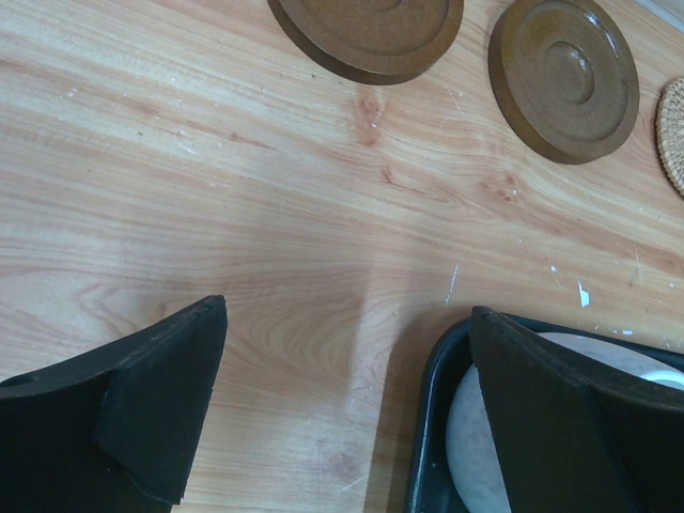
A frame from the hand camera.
[INFO] range to point (128, 484) (mm): 86
[INFO] Euclidean point (472, 346)–point (255, 164) (mm): 121
[INFO] camera depth of point (472, 346) (mm): 146
[INFO] dist point (200, 448) to point (392, 43) (mm): 209
[INFO] more remote of point (392, 43) and point (200, 448): point (392, 43)
